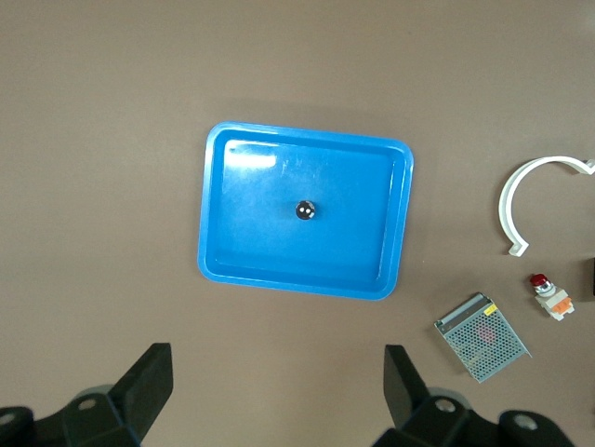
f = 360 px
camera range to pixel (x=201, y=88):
593 mm.
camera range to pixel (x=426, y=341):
642 mm.
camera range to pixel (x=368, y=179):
607 mm.
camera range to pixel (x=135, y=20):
581 mm.
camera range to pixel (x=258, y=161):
606 mm.
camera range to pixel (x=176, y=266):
632 mm.
